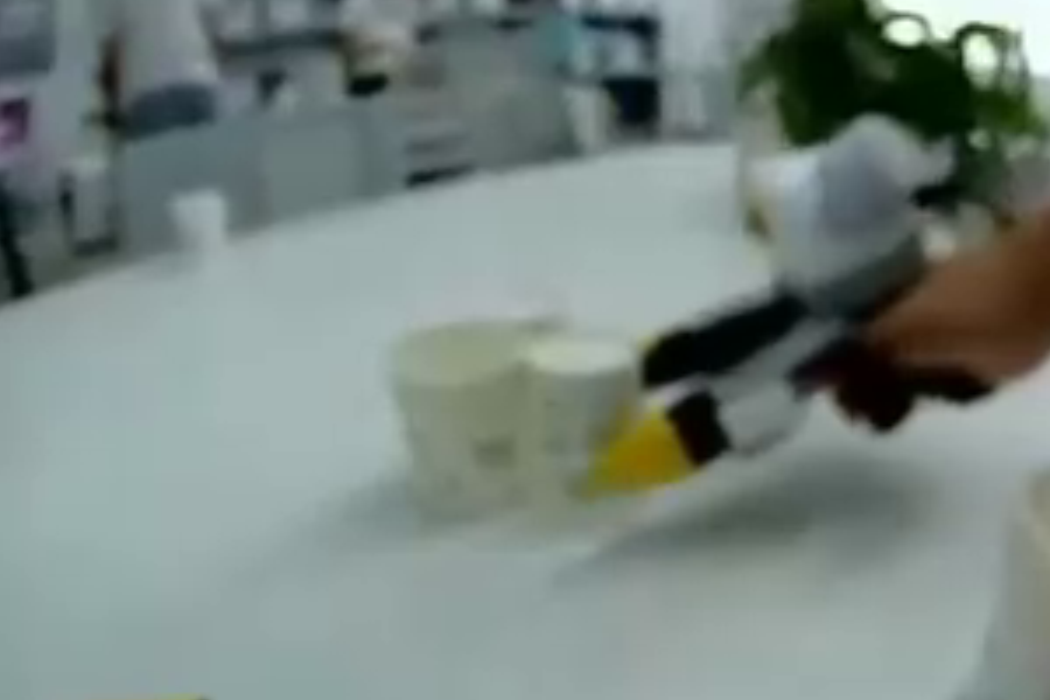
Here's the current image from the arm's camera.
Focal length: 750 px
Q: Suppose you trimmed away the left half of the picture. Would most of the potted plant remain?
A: yes
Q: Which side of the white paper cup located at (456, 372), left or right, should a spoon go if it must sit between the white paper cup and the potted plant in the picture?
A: right
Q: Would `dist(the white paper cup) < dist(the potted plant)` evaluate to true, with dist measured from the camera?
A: yes
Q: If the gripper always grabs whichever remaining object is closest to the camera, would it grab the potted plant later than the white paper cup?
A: yes
